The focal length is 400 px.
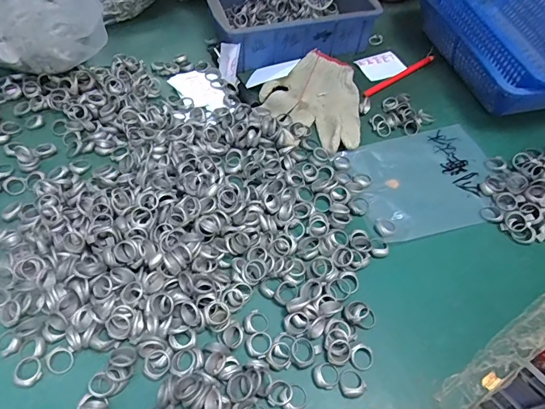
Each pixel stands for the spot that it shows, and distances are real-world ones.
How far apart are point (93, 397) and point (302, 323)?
0.606 ft

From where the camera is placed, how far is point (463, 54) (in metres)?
0.598

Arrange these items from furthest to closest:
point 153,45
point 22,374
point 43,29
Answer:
point 153,45 → point 43,29 → point 22,374

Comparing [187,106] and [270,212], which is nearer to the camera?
[270,212]

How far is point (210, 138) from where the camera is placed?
51.3cm

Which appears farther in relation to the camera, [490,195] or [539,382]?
[539,382]

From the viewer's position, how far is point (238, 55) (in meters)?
0.566

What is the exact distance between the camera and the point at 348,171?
494 mm

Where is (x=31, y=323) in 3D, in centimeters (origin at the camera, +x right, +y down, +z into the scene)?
(-21.7, 10.8, 35.9)

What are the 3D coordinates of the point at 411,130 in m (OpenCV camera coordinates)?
(0.191, -0.102, 0.548)

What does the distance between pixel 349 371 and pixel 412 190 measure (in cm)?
23.1

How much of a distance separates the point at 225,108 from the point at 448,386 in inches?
16.21

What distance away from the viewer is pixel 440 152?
528 mm

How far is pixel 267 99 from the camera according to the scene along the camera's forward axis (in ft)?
1.785

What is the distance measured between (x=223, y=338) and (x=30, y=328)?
173 millimetres

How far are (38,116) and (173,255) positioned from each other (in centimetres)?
29.7

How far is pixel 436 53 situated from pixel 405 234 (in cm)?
41.0

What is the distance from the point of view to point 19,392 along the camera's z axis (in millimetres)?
331

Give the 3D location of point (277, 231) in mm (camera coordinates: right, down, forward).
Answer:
(6, 29, 432)

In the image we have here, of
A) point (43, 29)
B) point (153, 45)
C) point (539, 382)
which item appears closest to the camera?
point (43, 29)

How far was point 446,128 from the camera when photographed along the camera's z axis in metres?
0.554

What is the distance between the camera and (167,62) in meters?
0.609

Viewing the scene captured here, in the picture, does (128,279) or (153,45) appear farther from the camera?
(153,45)
